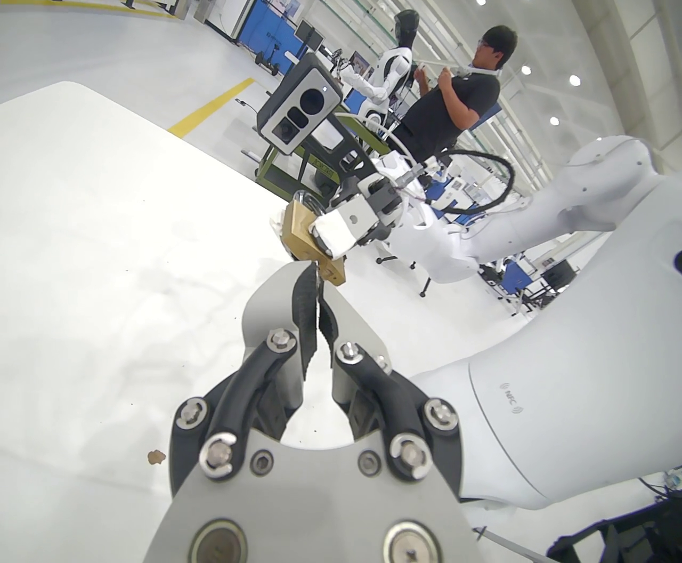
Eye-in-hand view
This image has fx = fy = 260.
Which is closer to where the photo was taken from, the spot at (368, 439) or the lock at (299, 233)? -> spot at (368, 439)
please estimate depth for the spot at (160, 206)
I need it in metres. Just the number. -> 0.39
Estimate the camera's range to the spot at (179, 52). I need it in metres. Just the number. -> 2.74
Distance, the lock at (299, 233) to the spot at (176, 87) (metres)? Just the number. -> 2.94
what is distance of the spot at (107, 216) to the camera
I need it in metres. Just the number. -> 0.32
